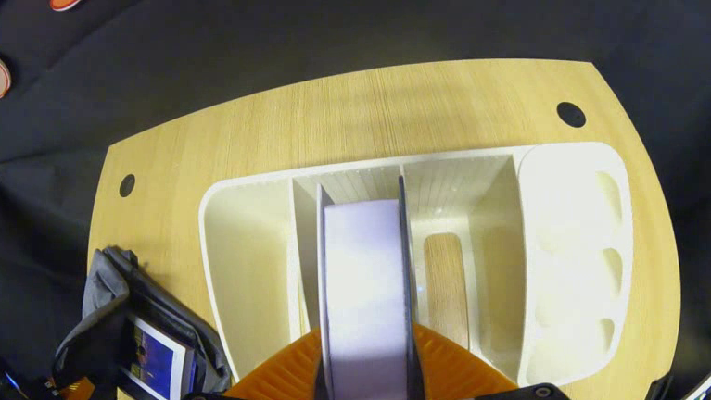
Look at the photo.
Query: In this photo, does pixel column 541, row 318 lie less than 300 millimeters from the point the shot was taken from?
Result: Yes.
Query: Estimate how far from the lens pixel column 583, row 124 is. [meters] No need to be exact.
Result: Its depth is about 0.38 meters.
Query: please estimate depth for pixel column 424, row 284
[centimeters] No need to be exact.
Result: 34 centimeters, roughly.
